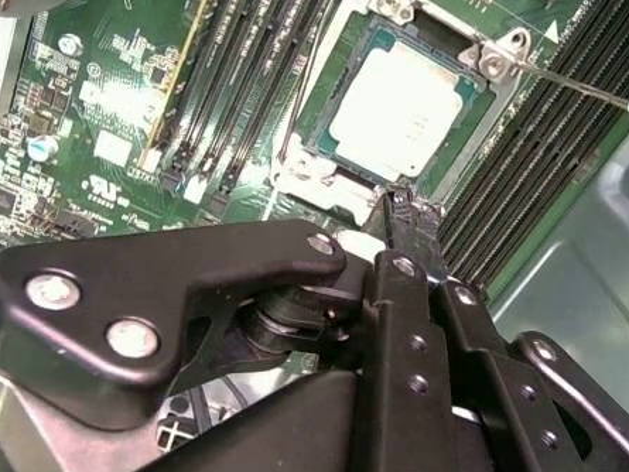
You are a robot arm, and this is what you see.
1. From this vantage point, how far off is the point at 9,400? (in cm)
7.0 cm.
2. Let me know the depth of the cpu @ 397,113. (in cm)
21.8 cm.
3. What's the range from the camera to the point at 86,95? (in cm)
22.9 cm.
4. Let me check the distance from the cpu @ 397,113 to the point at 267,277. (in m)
0.134 m.
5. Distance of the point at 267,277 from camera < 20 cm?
Yes.
